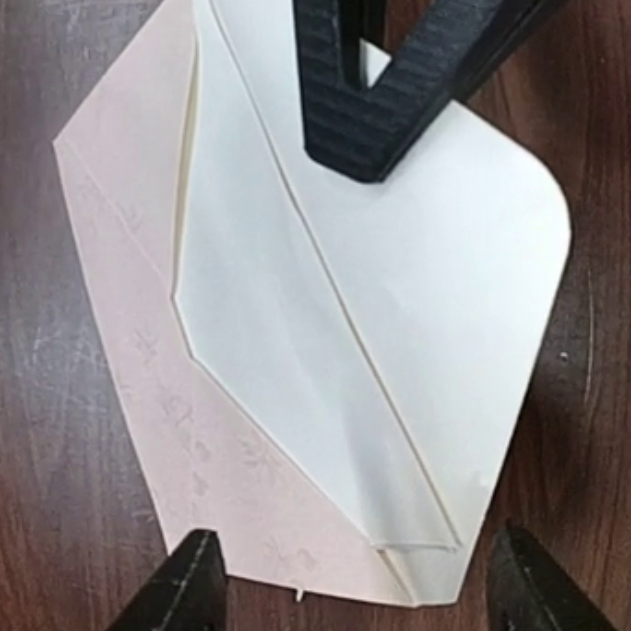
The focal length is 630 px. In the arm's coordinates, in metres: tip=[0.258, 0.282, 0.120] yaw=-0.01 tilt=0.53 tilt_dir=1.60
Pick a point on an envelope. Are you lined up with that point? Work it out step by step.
Envelope: at (323, 336)
Spot straight below the gripper: (359, 509)
Gap right in the picture ≈ -0.006 m
Gap up in the picture ≈ 0.037 m
Picture right, in the arm's axes = (cos(yaw), sin(yaw)) = (cos(-0.01), sin(-0.01)) = (1.000, -0.010)
Picture up, in the arm's axes = (-sin(yaw), cos(yaw)) = (0.010, 1.000)
Move = gap right · picture right + gap up · picture up = -0.006 · (1.000, -0.010) + 0.037 · (0.010, 1.000) = (-0.006, 0.037) m
Target = tip + move = (0.258, 0.282) + (-0.006, 0.037) = (0.252, 0.319) m
Length of the move = √((-0.006)² + 0.037²) = 0.037 m
Lined up (within 0.02 m)? 0.037 ≥ 0.02, so no
